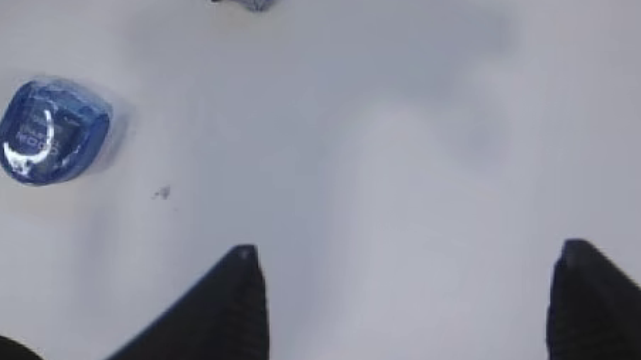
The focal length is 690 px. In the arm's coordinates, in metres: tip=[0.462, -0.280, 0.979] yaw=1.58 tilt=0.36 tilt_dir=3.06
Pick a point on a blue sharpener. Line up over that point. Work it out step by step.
Blue sharpener: at (47, 131)
Spot straight below the gripper: (381, 145)
Error right in the image ~ -0.137 m
Error up in the image ~ 0.009 m
Image right, in the arm's axes = (cos(yaw), sin(yaw)) = (cos(1.58), sin(1.58)) = (-0.009, 1.000)
Image up, in the arm's axes = (-sin(yaw), cos(yaw)) = (-1.000, -0.009)
Move = error right * image right + error up * image up = -0.137 * (-0.009, 1.000) + 0.009 * (-1.000, -0.009) = (-0.008, -0.137) m
New position = tip + move = (0.462, -0.280) + (-0.008, -0.137) = (0.454, -0.417) m
Length of the move = sqrt((-0.008)**2 + (-0.137)**2) = 0.137 m
Lined up already (within 0.02 m)? 0.137 >= 0.02, so no
